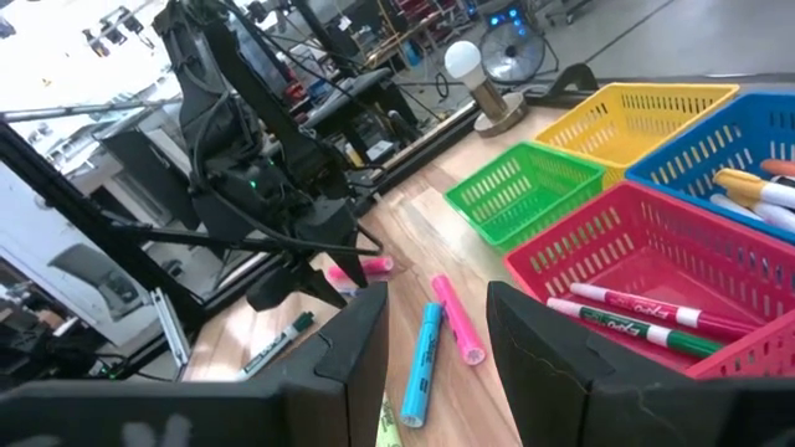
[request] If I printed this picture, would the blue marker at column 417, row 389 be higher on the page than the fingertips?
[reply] No.
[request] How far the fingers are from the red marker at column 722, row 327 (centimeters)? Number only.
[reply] 21.2
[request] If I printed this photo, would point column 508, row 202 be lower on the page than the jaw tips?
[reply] No.
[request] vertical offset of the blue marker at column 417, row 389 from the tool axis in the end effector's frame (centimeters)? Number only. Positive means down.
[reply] 17.4
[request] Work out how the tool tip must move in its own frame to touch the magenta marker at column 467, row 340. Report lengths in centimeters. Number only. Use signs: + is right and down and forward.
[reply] 4.4, 14.4, 17.4
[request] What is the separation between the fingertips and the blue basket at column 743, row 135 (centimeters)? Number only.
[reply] 33.0
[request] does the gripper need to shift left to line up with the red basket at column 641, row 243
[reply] No.
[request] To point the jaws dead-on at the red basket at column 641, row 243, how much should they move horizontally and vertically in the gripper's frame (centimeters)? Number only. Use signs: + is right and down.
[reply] 17.7, 6.7
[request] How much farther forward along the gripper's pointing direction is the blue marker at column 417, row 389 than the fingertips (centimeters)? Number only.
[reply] 15.3
